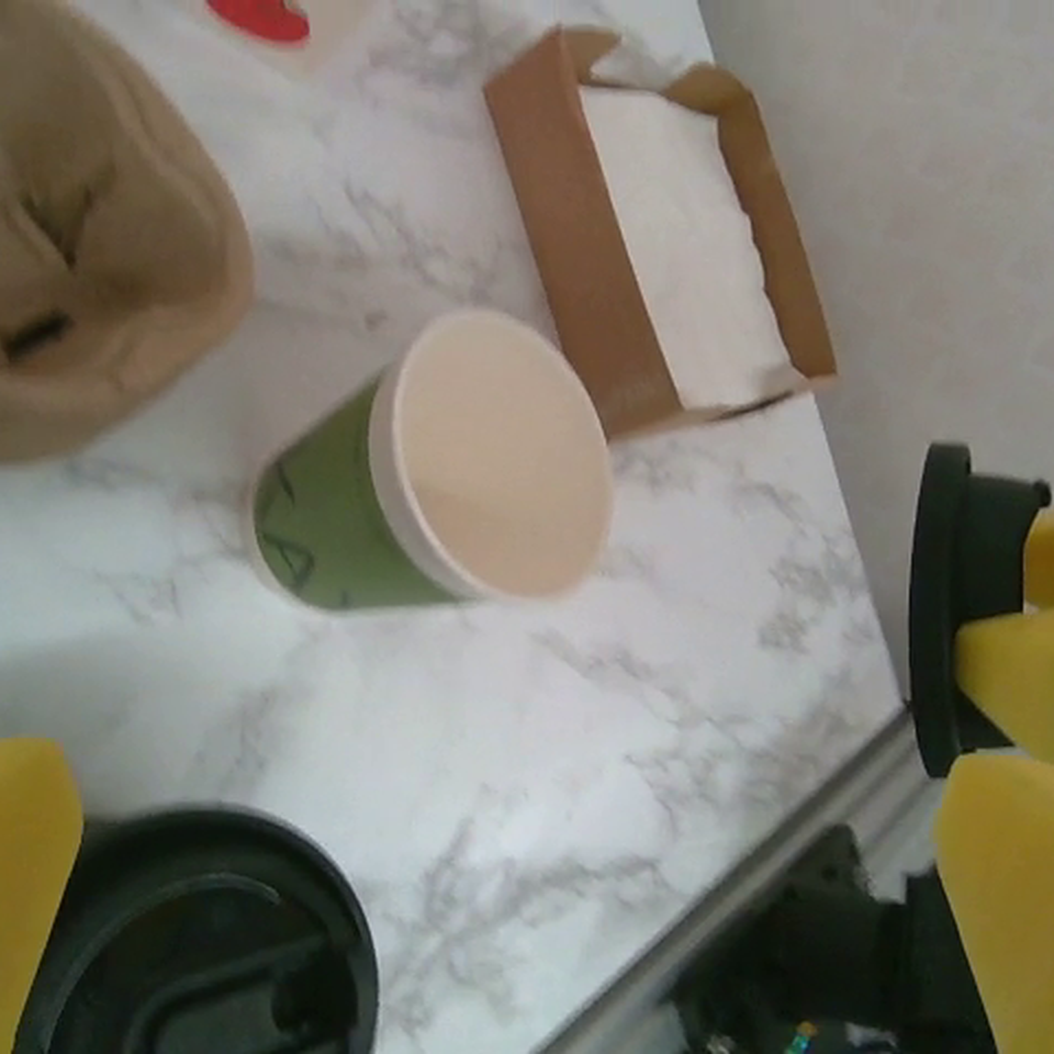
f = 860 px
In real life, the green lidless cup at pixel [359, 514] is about 11 cm long.
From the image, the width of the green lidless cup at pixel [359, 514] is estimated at 7 cm.
